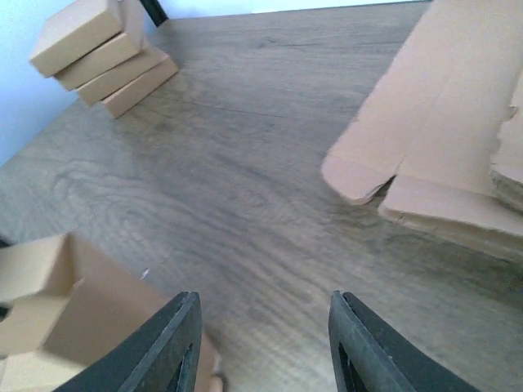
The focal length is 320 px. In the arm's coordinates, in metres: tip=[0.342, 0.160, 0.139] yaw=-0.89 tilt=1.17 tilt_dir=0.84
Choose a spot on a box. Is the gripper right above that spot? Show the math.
Box: at (50, 303)
Going straight down, the gripper lands at: (342, 385)
Error right in the picture ~ -0.104 m
Error up in the picture ~ 0.018 m
Picture right, in the arm's axes = (cos(yaw), sin(yaw)) = (cos(-0.89), sin(-0.89)) = (0.629, -0.777)
Picture up, in the arm's axes = (-sin(yaw), cos(yaw)) = (0.777, 0.629)
Move = error right * picture right + error up * picture up = -0.104 * (0.629, -0.777) + 0.018 * (0.777, 0.629) = (-0.051, 0.092) m
New position = tip + move = (0.342, 0.160) + (-0.051, 0.092) = (0.291, 0.252) m
Length of the move = sqrt((-0.051)**2 + 0.092**2) = 0.105 m
Lined up (within 0.02 m)? 0.105 >= 0.02, so no
